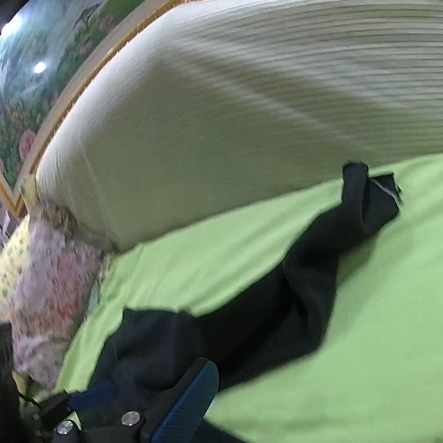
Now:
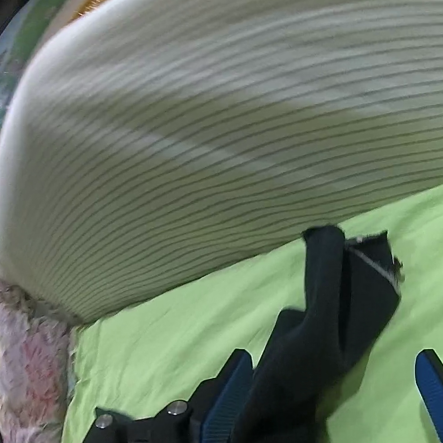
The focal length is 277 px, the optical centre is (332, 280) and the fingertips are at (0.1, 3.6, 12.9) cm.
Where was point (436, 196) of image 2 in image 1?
[423, 165]
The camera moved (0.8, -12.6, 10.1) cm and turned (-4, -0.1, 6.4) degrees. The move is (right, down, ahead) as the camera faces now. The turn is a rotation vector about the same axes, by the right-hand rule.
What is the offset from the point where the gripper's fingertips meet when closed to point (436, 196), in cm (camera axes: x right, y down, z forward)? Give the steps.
In image 1: (423, 165)
Lens distortion: too large to triangulate
Depth by eye ~ 25.6 cm
Right of the camera ~ 10.5 cm
Down from the camera ~ -8.4 cm
From the fingertips = (right, down, depth) - fingertips = (10.5, -8.4, 25.6) - (0.1, 3.6, 12.9) = (10.4, -12.0, 12.7) cm
If I closed now, would that point be between the fingertips? no
